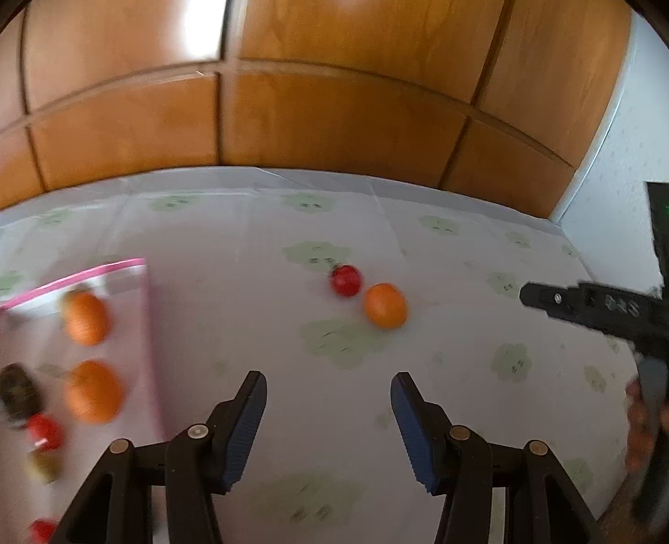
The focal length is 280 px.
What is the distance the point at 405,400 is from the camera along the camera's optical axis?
3.51 inches

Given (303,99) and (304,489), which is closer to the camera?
(304,489)

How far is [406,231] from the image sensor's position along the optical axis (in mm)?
338

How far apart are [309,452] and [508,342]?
230mm

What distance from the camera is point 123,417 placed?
0.126 meters

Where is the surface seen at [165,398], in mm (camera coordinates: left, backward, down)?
(113, -148, 82)

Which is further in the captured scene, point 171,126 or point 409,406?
point 171,126

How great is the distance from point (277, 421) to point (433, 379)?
126mm

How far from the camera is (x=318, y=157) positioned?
1.356ft

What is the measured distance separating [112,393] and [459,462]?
0.178 metres

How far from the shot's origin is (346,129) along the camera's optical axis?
15.25 inches

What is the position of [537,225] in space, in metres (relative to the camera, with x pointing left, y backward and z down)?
(-0.452, -0.503, -0.118)

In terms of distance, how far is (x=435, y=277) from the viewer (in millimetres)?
290

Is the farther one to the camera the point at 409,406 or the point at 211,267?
the point at 211,267

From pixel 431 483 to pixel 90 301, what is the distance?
220 mm

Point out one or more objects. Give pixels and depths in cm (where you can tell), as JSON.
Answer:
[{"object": "worktop", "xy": [248, 304], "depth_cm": 21.8}, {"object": "pink tray", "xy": [150, 332], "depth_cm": 17.7}, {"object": "small red fruit", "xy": [345, 280], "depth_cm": 23.6}, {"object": "dark brown fruit", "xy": [16, 393]}]

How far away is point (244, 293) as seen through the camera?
0.737ft

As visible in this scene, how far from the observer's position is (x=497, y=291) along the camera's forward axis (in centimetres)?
30.4
